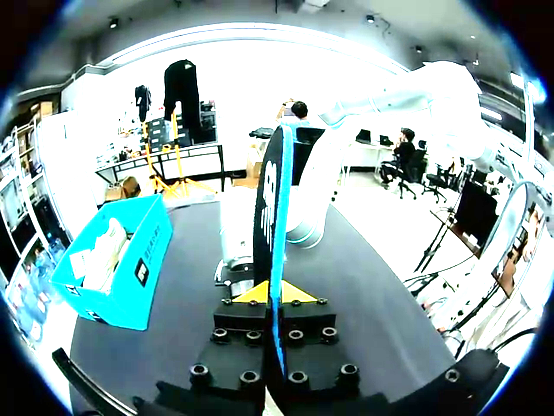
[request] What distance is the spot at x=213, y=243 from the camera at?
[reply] 56.3 cm
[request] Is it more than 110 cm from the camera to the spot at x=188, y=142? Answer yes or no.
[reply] yes
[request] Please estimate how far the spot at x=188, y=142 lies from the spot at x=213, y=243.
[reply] 225.1 cm
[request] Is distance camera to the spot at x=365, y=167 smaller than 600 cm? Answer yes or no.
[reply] yes
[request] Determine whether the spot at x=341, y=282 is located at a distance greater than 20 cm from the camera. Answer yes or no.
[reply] yes
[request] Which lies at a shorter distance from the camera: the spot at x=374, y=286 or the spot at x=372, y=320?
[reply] the spot at x=372, y=320
